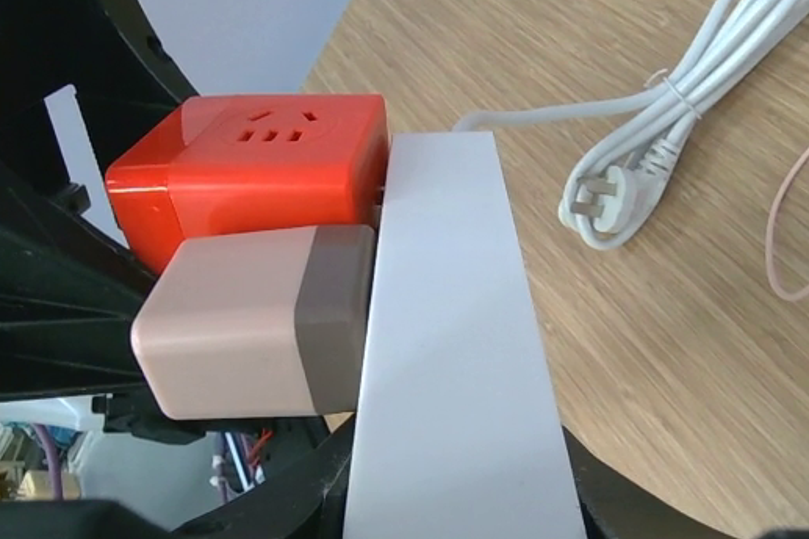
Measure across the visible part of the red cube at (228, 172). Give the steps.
Actual size: about 7.0 cm
Endpoints: (109, 201), (386, 135)
Size in pixels = sqrt((386 - 109)^2 + (201 - 135)^2) = 285 px
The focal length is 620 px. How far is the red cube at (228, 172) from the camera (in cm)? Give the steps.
Depth = focal length * actual size / size in pixels = 620 * 7.0 / 285 = 15.2 cm
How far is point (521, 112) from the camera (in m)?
0.393
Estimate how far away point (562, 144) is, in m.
0.390
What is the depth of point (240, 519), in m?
0.075
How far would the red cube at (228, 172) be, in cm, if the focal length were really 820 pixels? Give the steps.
Depth = focal length * actual size / size in pixels = 820 * 7.0 / 285 = 20.1 cm
